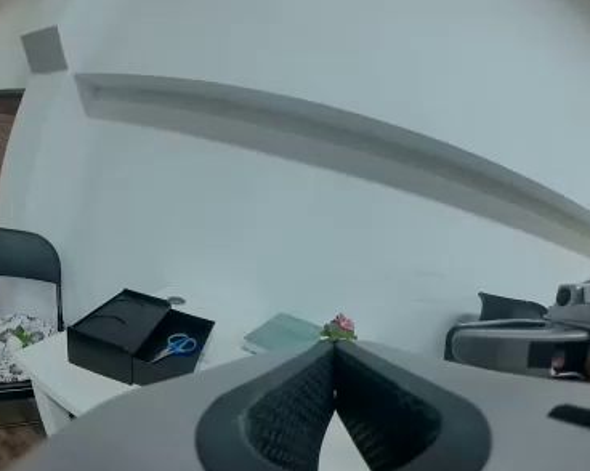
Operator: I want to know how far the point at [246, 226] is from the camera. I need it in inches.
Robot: 33.5
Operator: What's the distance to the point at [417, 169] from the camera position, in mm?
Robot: 774
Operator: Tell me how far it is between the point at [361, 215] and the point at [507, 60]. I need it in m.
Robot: 0.818
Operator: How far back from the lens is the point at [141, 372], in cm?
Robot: 39.4
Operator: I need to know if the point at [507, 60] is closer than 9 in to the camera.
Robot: No
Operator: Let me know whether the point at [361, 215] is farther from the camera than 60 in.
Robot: No
